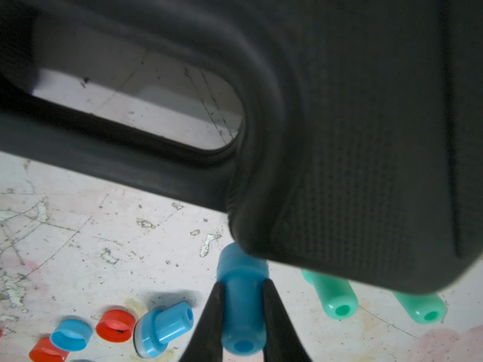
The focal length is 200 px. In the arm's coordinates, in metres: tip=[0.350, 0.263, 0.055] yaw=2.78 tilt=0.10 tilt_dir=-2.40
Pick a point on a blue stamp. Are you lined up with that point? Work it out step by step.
Blue stamp: pixel (241, 316)
Going straight down, the gripper lands at: (241, 292)
Offset right in the picture ≈ -0.001 m
Offset up in the picture ≈ 0.007 m (as if seen from straight overhead; perspective puts the point's pixel below the landing spot)
Picture right, in the arm's axes = (cos(yaw), sin(yaw)) = (cos(2.78), sin(2.78)) = (-0.935, 0.354)
Picture up, in the arm's axes = (-sin(yaw), cos(yaw)) = (-0.354, -0.935)
Move = offset right × picture right + offset up × picture up = -0.001 × (-0.935, 0.354) + 0.007 × (-0.354, -0.935) = (-0.002, -0.007) m
Target = tip + move = (0.350, 0.263) + (-0.002, -0.007) = (0.348, 0.256) m
Length of the move = √((-0.002)² + (-0.007)²) = 0.007 m
Lined up (within 0.02 m)? 0.007 < 0.02, so yes
